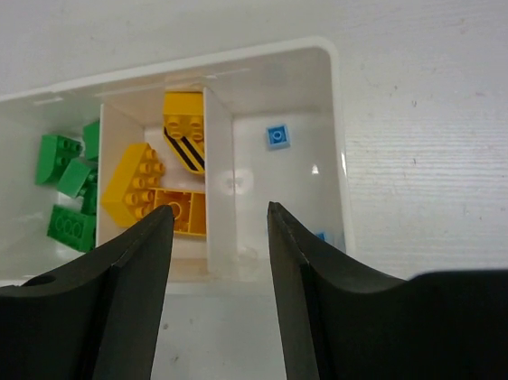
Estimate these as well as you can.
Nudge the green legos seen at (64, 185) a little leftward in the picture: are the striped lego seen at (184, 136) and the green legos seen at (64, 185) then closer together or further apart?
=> further apart
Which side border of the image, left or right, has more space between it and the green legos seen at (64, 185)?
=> right
